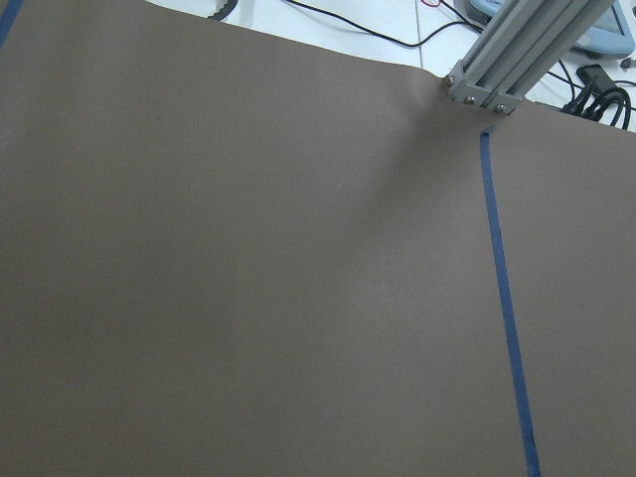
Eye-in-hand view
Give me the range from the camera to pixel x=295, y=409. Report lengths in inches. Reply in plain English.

Pixel x=295, y=409 has a depth from the camera of 10.8 in.

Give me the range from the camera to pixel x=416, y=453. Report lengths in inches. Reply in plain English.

Pixel x=416, y=453 has a depth from the camera of 11.1 in.

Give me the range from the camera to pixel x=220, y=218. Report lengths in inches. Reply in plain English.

Pixel x=220, y=218 has a depth from the camera of 12.4 in.

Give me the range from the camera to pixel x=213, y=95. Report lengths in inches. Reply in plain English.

Pixel x=213, y=95 has a depth from the camera of 14.0 in.

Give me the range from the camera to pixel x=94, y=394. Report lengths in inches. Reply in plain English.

Pixel x=94, y=394 has a depth from the camera of 9.8 in.

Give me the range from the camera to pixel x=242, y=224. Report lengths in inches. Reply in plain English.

Pixel x=242, y=224 has a depth from the camera of 12.5 in.

